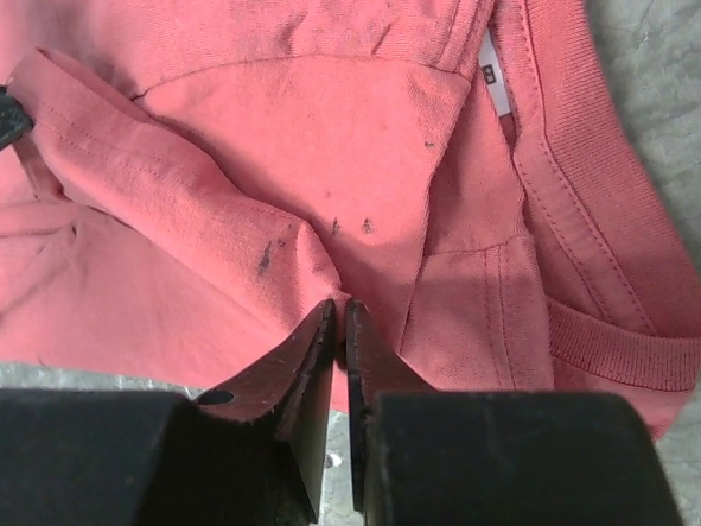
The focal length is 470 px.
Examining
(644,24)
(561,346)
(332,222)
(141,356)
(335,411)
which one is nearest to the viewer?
(644,24)

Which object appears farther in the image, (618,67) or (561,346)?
(561,346)

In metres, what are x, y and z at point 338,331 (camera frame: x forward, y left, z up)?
(0.149, 0.004, -0.022)

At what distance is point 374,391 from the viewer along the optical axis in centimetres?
8.0

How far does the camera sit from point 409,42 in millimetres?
130

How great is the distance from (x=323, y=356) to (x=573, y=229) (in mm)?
80

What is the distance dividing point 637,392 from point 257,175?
144 millimetres

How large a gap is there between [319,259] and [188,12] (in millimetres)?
97

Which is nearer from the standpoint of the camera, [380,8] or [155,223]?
[380,8]

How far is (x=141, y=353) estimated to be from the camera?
27.6cm

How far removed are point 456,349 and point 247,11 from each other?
0.129 metres

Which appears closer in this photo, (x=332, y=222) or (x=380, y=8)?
(x=380, y=8)

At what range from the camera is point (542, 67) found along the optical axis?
125mm

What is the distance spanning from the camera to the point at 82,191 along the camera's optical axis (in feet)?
0.620

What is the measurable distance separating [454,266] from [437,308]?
16mm

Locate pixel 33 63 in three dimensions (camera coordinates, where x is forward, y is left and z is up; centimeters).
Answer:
(18.4, 12.6, 7.9)

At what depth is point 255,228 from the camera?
16.4 centimetres

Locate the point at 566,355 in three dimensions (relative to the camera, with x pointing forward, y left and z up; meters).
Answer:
(0.145, -0.068, -0.029)

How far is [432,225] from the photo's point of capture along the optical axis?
146mm

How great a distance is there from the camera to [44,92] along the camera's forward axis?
18.4 centimetres

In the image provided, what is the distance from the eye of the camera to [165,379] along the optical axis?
0.269m

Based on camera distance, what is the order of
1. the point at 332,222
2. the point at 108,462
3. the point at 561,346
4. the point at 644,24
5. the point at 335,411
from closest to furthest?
the point at 108,462 → the point at 644,24 → the point at 561,346 → the point at 332,222 → the point at 335,411
